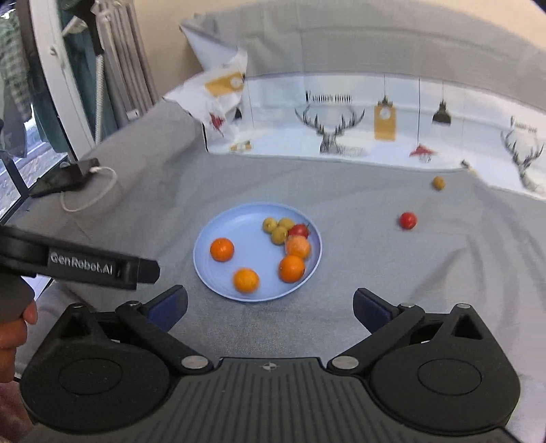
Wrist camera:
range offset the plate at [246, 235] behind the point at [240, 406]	381 millimeters
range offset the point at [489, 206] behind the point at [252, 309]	70 millimeters
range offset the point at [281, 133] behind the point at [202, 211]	202 millimeters
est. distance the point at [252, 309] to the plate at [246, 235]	138 millimeters
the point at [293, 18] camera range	507 millimeters
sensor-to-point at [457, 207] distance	416 millimeters
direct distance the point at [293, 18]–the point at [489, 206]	664 millimeters
